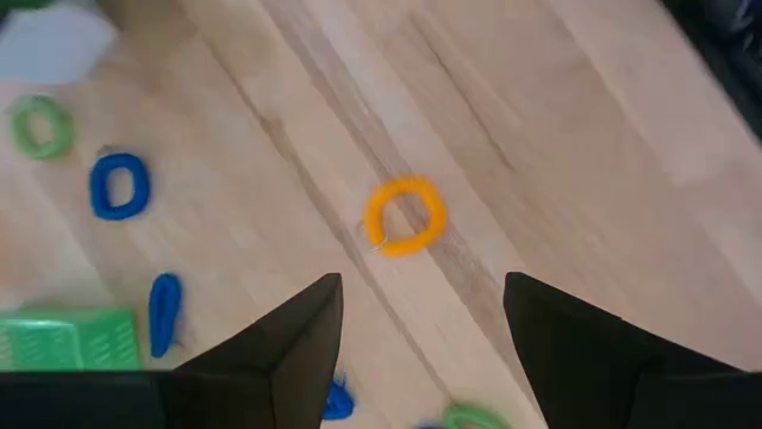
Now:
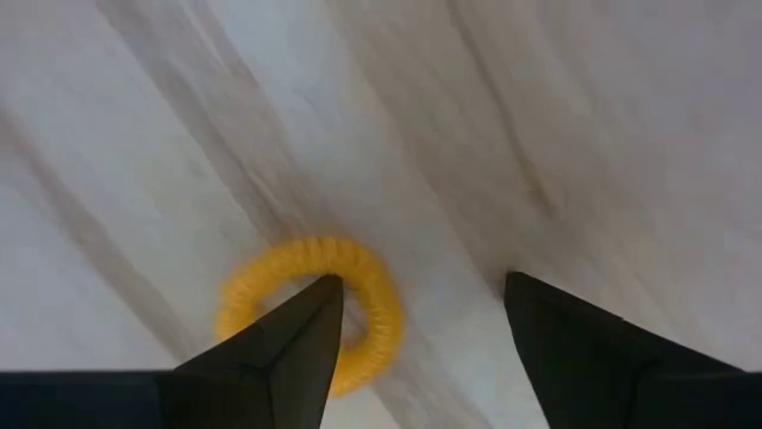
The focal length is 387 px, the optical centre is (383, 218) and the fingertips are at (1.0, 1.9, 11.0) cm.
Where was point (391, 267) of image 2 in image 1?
[440, 194]
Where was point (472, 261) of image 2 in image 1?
[477, 194]
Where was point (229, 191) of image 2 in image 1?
[363, 155]
